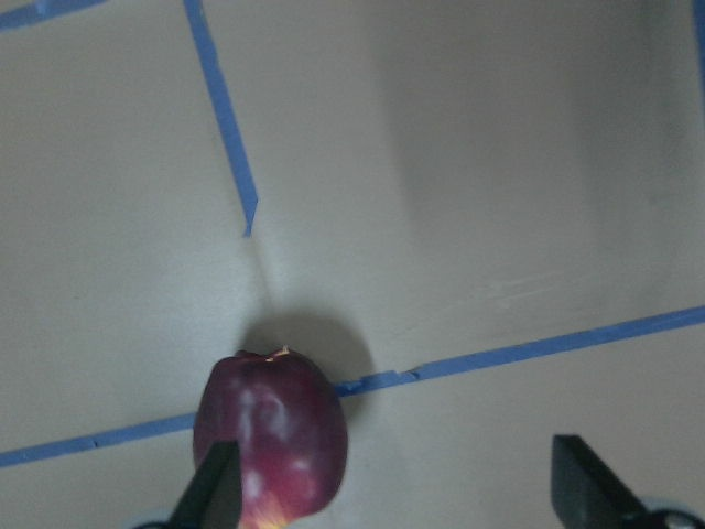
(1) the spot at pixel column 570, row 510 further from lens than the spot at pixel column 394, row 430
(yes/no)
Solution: No.
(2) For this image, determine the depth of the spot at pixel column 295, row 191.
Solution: ~0.274 m.
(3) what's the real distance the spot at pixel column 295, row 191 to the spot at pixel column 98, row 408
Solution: ~0.180 m.
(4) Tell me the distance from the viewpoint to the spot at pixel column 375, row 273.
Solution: ~0.281 m.
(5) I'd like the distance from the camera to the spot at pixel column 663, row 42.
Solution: ~0.248 m.
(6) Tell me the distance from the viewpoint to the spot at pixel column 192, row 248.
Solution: ~0.284 m.
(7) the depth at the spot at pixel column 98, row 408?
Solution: ~0.309 m.
